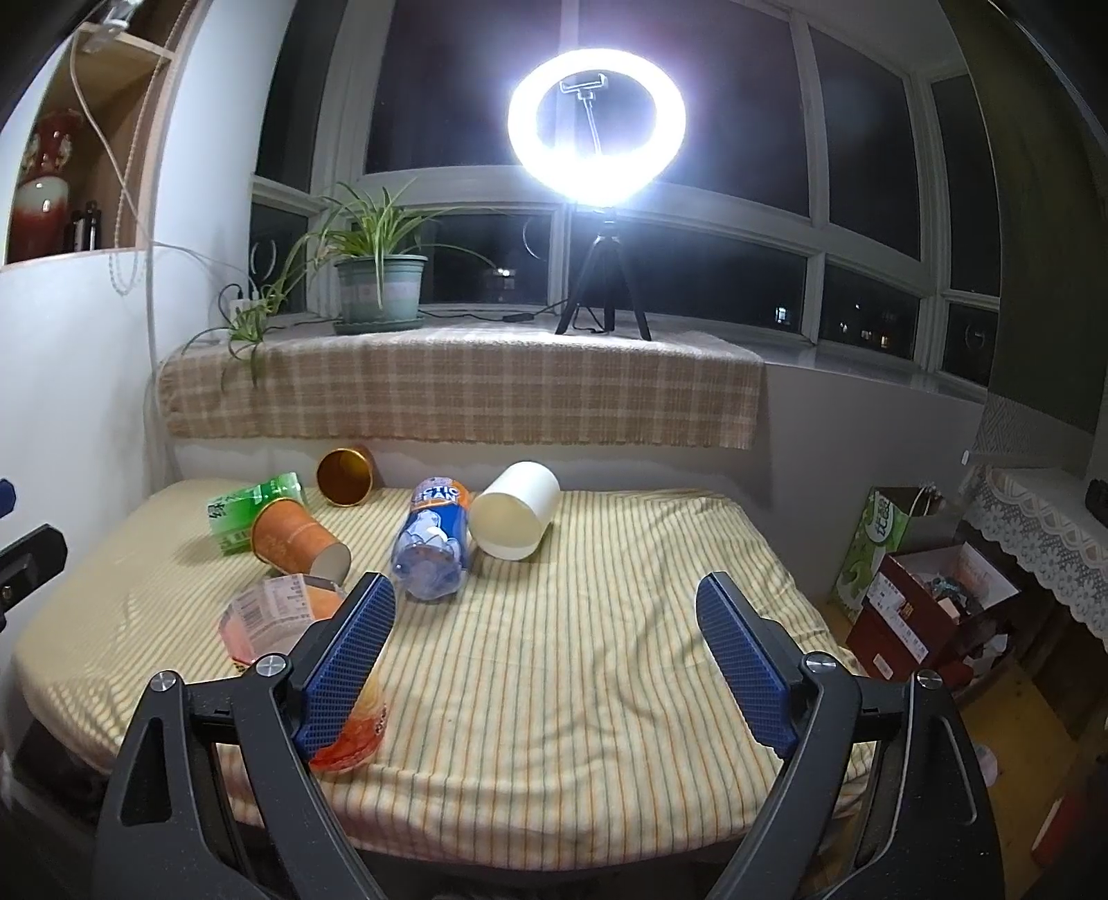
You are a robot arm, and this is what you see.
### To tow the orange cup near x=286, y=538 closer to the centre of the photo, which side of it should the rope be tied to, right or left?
right

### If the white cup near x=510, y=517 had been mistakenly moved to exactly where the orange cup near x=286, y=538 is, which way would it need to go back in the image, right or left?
right

